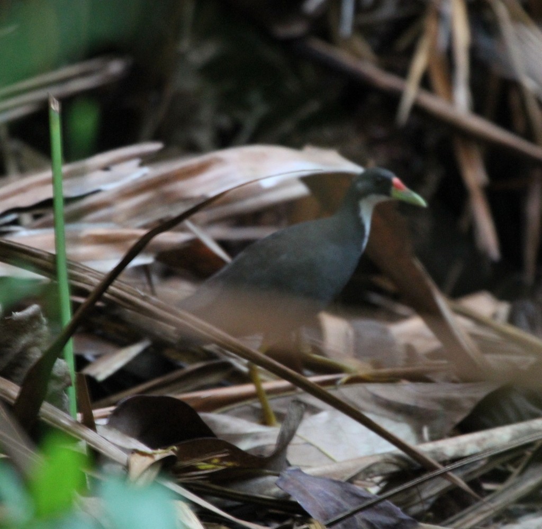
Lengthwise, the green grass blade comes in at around 25.4 cm.
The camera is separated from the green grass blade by 80.3 cm.
